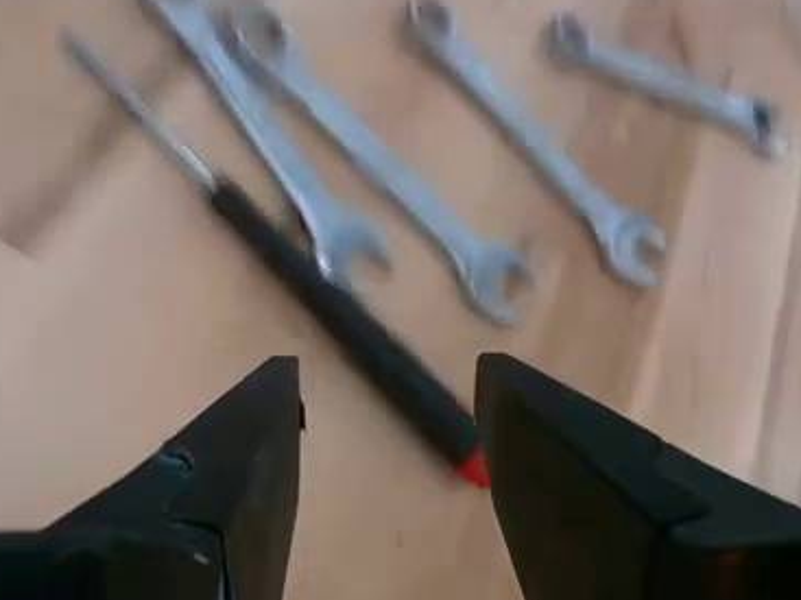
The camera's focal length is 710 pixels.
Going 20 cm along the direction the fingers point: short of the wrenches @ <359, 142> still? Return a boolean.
false

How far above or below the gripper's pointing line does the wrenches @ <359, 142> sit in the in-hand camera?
Go 1.6 cm up.

